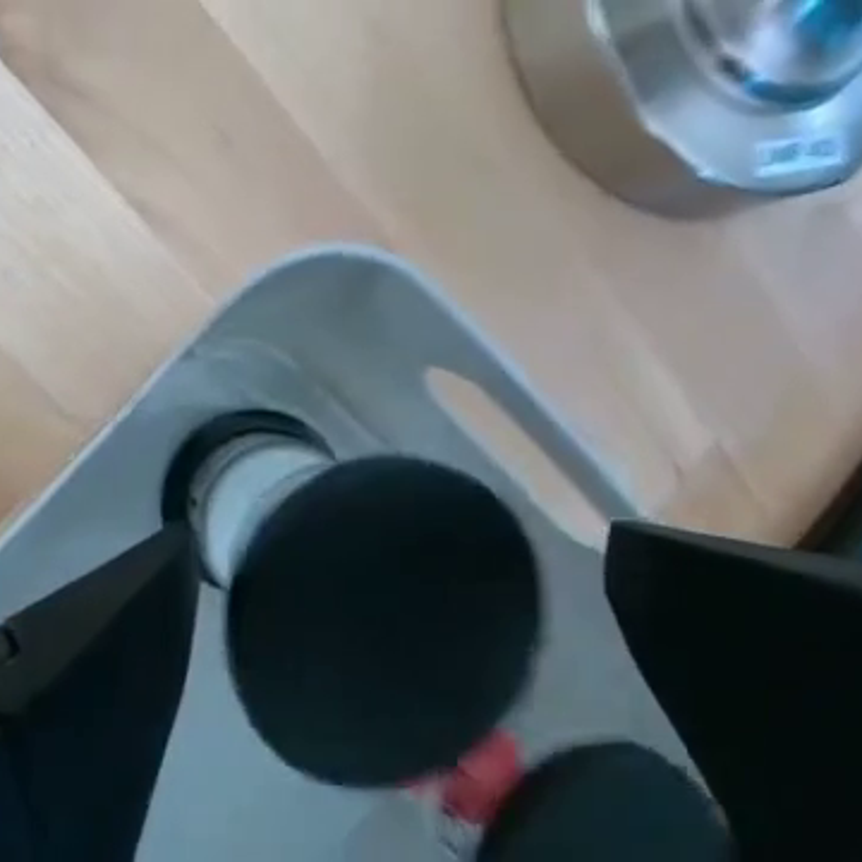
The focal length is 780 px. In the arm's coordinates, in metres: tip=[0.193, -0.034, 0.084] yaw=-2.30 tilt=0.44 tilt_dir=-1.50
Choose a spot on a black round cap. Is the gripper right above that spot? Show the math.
Black round cap: at (381, 611)
Going straight down, the gripper lands at: (417, 562)
Error right in the picture ~ -0.006 m
Error up in the picture ~ -0.007 m
Picture right, in the arm's axes = (cos(yaw), sin(yaw)) = (cos(-2.30), sin(-2.30)) = (-0.666, -0.746)
Picture up, in the arm's axes = (-sin(yaw), cos(yaw)) = (0.746, -0.666)
Move = error right * picture right + error up * picture up = -0.006 * (-0.666, -0.746) + (-0.007) * (0.746, -0.666) = (-0.001, 0.009) m
Target = tip + move = (0.193, -0.034) + (-0.001, 0.009) = (0.192, -0.025) m
Length of the move = sqrt((-0.001)**2 + 0.009**2) = 0.009 m
Lined up (within 0.02 m)? 0.009 < 0.02, so yes
